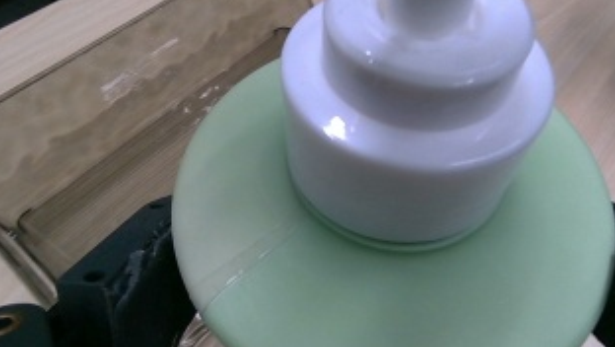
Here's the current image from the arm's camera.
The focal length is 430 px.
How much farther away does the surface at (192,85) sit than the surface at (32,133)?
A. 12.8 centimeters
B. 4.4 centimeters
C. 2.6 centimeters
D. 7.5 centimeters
D
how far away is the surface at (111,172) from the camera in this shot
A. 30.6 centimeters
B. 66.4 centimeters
A
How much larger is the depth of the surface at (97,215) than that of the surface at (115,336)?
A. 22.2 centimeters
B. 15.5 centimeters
A
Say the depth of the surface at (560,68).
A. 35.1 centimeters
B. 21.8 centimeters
A
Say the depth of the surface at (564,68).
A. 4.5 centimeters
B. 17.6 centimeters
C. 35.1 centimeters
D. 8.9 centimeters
C
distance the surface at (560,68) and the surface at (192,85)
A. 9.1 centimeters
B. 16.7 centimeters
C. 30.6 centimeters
C
